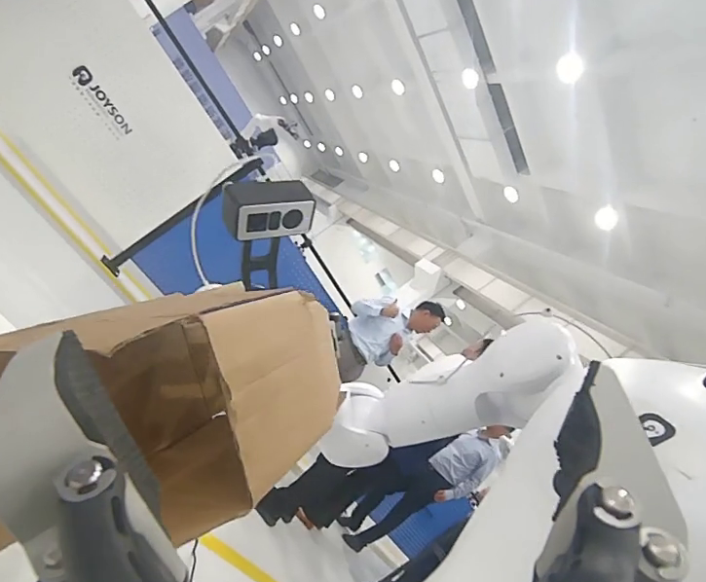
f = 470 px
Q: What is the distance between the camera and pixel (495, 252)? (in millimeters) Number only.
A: 6892
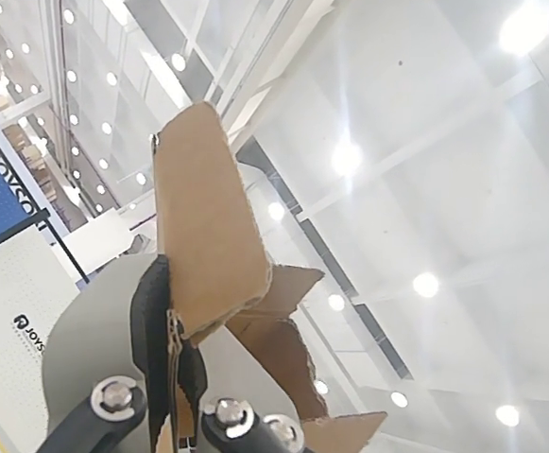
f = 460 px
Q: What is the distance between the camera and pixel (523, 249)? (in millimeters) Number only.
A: 4645
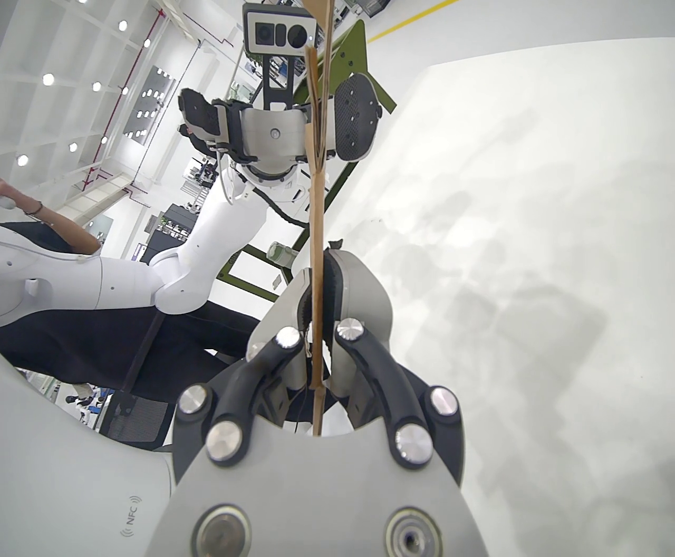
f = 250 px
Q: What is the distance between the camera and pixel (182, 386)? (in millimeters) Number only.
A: 673
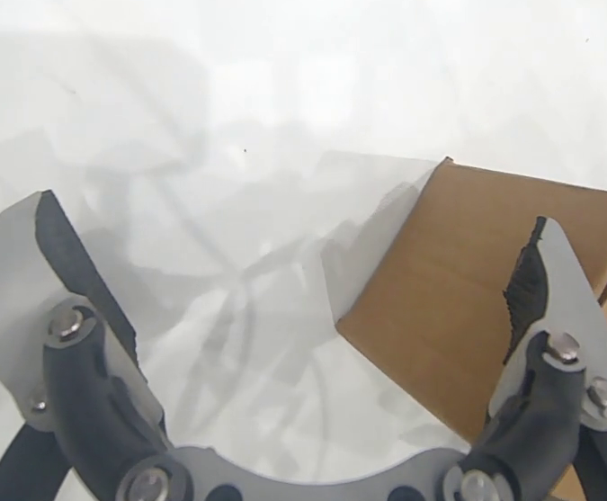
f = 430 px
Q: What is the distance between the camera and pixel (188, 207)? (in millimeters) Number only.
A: 130
